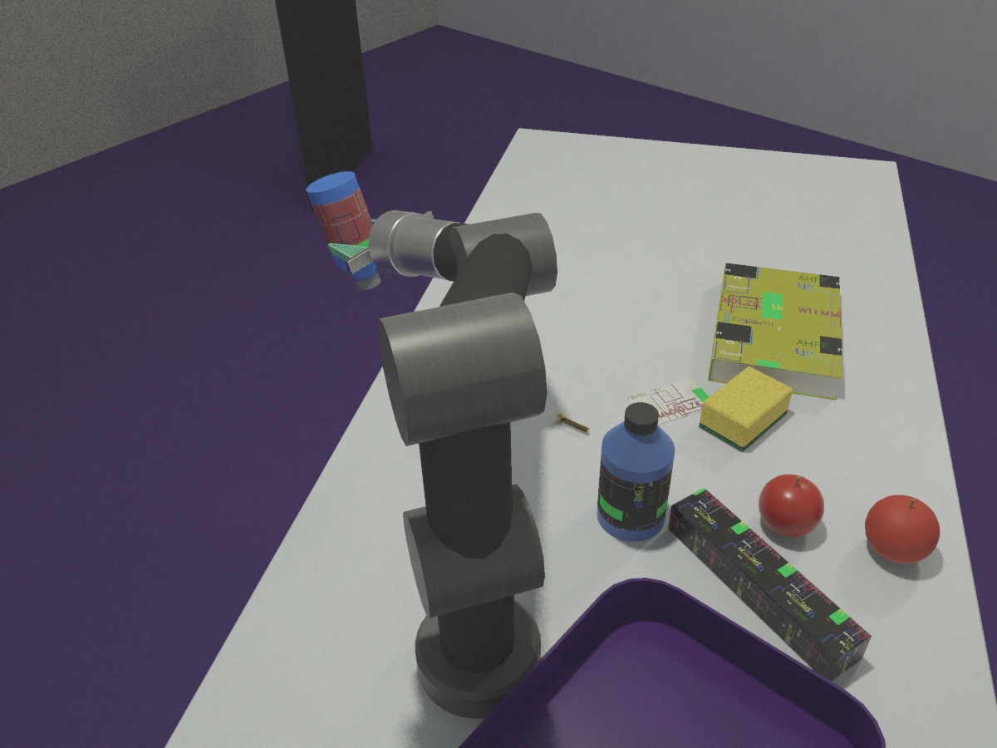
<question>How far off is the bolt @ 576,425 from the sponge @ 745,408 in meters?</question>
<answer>approx 0.180 m</answer>
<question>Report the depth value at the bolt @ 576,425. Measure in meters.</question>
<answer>Approximately 0.968 m.</answer>
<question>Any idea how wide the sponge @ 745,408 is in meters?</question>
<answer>I'd estimate 0.065 m.</answer>
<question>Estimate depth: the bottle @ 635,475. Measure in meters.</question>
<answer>Around 0.794 m.</answer>
